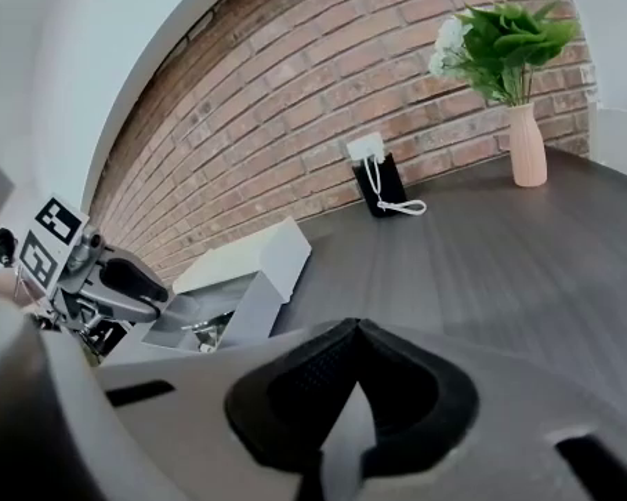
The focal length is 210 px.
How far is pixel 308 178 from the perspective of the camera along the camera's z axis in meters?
0.552

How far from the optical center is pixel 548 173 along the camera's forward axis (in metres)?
0.196

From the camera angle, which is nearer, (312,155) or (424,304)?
(424,304)

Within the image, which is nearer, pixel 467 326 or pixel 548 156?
pixel 467 326

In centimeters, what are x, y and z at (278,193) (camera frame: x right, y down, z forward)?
(-10.8, -16.6, 61.4)

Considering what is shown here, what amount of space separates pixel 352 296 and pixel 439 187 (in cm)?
30.8

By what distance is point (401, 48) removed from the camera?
293mm

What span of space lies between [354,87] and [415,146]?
200mm

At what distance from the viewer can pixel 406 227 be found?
317 mm

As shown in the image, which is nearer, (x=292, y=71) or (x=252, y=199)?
(x=292, y=71)

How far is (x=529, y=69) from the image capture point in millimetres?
111

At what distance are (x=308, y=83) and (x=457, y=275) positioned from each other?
0.510 meters

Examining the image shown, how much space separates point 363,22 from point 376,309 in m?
0.560

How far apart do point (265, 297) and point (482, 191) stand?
0.385 m

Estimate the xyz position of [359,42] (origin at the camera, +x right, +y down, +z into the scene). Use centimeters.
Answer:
(7.9, -45.3, 31.4)

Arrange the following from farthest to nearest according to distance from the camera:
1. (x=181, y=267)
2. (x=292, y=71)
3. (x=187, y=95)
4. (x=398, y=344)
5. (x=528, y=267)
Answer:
(x=181, y=267) → (x=187, y=95) → (x=292, y=71) → (x=528, y=267) → (x=398, y=344)

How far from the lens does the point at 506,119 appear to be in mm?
281

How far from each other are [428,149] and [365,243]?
0.942 feet

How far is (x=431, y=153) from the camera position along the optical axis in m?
0.399

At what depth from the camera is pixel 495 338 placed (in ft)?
0.395

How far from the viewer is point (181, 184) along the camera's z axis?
745 mm

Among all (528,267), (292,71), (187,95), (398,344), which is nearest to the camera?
(398,344)

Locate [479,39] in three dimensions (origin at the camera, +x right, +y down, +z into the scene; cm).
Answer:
(18.5, -24.7, 11.8)
